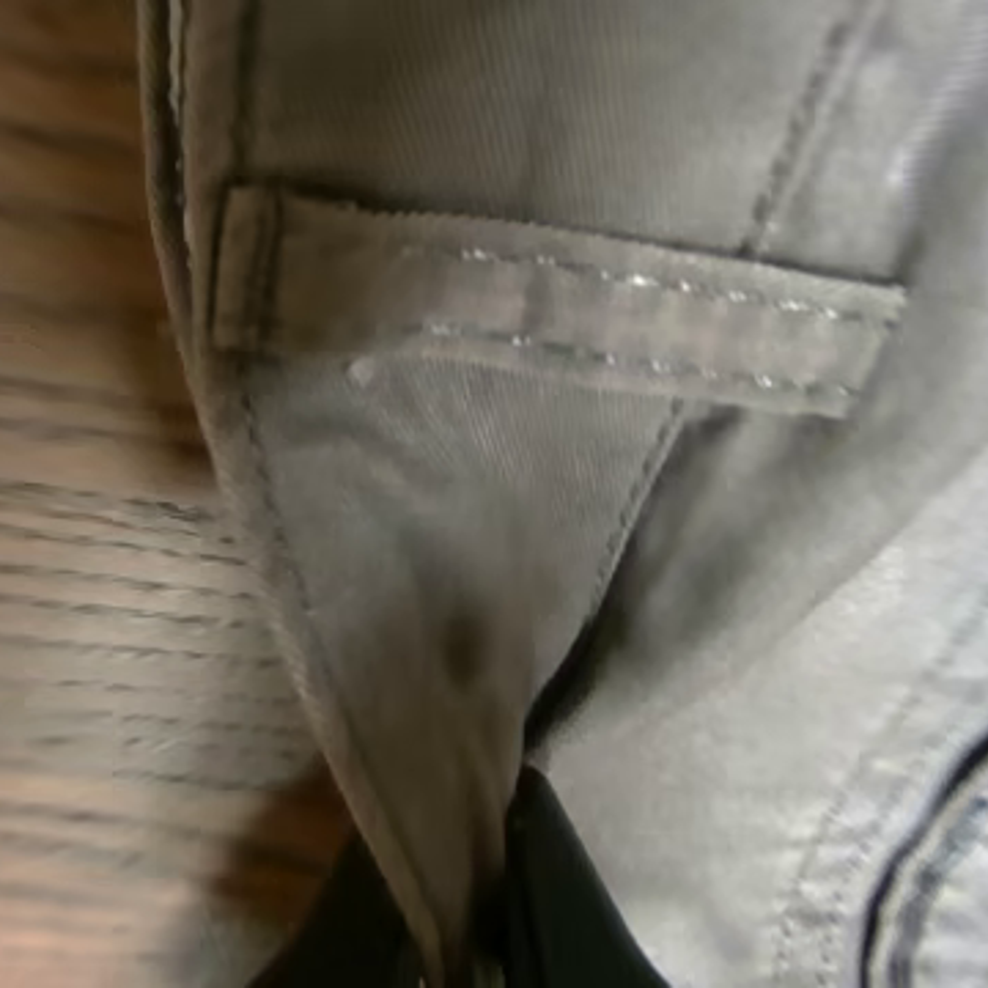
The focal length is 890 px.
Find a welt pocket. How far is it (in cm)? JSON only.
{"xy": [613, 314], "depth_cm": 8.7}
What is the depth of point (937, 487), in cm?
10.3
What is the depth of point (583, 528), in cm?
9.6
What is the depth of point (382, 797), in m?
0.087
